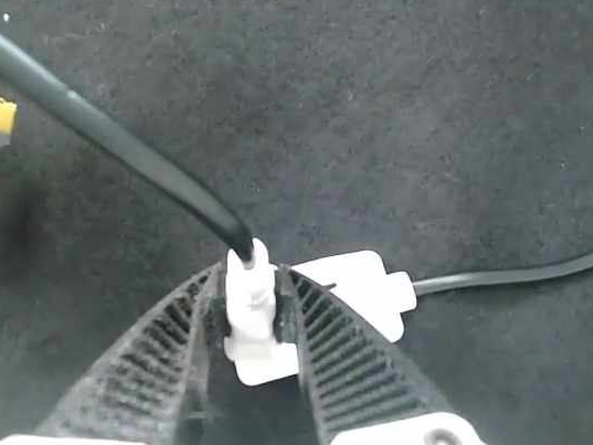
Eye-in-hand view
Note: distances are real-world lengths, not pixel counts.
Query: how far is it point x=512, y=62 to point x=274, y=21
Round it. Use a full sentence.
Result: Measured point to point, point x=512, y=62 and point x=274, y=21 are 3 inches apart.
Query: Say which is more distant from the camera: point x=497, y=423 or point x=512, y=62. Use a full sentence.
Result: Depth comparison of point x=497, y=423 and point x=512, y=62: the farther is point x=512, y=62.
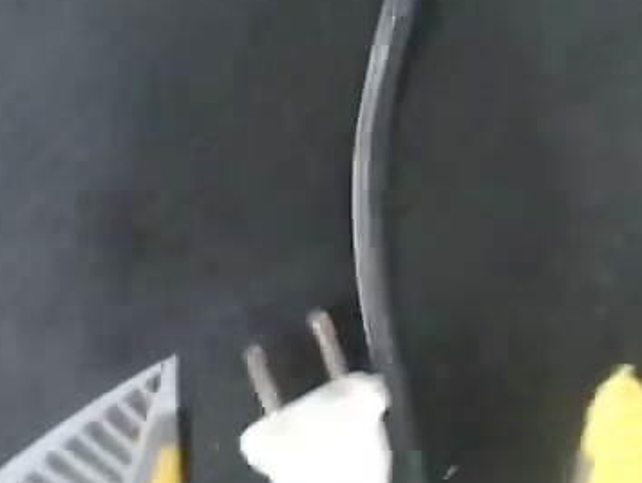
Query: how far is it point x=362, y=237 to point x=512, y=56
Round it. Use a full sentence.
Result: Measured point to point, point x=362, y=237 and point x=512, y=56 are 2 inches apart.
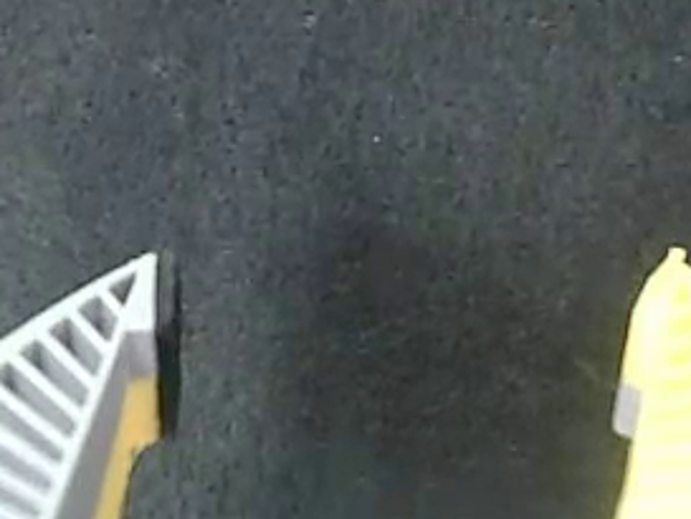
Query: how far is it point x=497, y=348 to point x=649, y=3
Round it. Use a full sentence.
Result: Measured point to point, point x=497, y=348 and point x=649, y=3 are 2 inches apart.
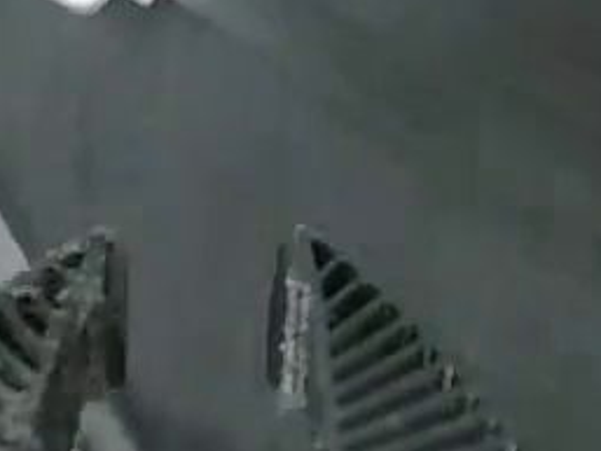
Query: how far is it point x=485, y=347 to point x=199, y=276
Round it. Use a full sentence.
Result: Measured point to point, point x=485, y=347 and point x=199, y=276 are 2 inches apart.
